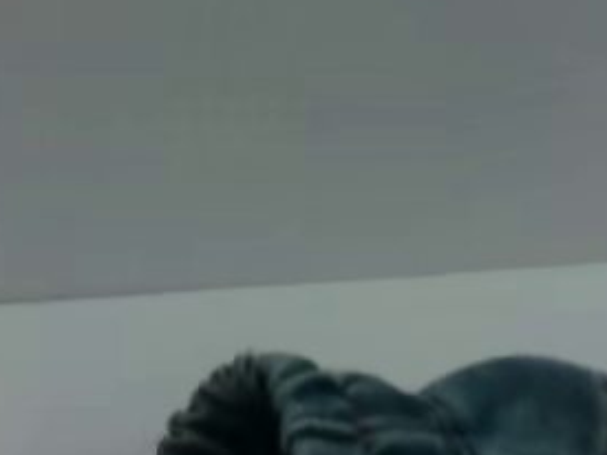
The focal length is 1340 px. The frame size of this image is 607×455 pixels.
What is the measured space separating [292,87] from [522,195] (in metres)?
0.091

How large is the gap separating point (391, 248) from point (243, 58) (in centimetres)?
8.8

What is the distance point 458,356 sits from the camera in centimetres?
38.3

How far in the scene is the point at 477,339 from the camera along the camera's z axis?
393 millimetres

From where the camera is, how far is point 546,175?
0.411 m

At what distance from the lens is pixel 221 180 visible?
1.206 ft

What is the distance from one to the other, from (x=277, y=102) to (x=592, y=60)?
0.310 feet

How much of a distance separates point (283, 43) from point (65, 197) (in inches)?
2.77

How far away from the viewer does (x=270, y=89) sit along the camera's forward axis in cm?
35.5

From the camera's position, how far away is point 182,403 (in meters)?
0.343

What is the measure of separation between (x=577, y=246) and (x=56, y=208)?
17.2 centimetres

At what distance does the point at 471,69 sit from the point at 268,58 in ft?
0.200

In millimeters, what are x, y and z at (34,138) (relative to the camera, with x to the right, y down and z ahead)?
(-68, -23, 338)

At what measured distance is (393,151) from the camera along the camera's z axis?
15.09 inches

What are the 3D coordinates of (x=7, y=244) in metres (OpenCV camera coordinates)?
(-0.079, 0.005, 0.354)

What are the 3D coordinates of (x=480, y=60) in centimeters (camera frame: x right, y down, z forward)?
(4.8, -4.6, 37.6)

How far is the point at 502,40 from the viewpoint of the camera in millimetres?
374

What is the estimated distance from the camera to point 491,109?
38.7 centimetres
